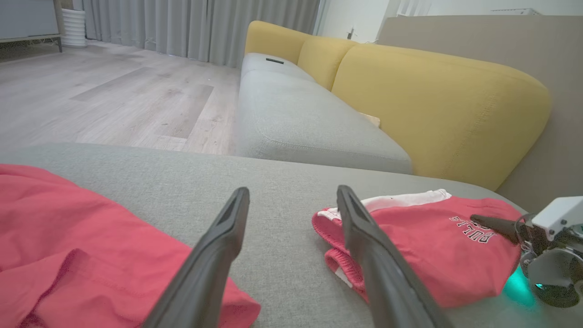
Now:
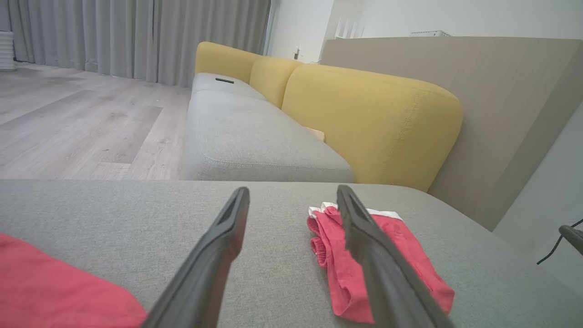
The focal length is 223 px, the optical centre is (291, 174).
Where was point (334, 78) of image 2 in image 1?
[397, 59]
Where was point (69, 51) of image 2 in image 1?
[131, 30]
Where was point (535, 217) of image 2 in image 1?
out of view
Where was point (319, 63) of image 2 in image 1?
[377, 43]
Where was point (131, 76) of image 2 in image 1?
[185, 55]
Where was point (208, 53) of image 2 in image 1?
[259, 32]
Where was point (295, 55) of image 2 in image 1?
[348, 35]
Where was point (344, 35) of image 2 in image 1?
[407, 13]
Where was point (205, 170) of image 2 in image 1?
[263, 149]
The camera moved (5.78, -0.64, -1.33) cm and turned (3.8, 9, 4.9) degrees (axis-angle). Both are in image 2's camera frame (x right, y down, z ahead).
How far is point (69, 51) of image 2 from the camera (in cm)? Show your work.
Match in image 1: (131, 30)
Lens distortion: too large to triangulate
Depth by eye ≈ 261.4 cm
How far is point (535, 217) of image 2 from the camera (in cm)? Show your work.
Match in image 1: out of view, so can't triangulate
Depth by eye ≈ 80.0 cm
